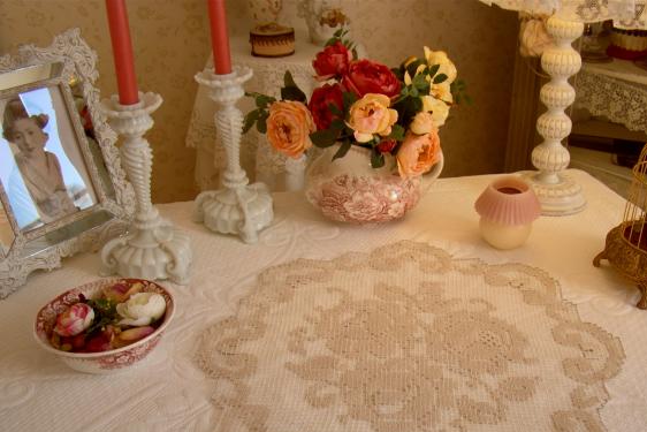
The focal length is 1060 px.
* **camera-to-rose-patterned bowl near (105, 356) distance:** 4 feet
* **the bouquet of roses near (365, 107) distance from lens:** 4 feet
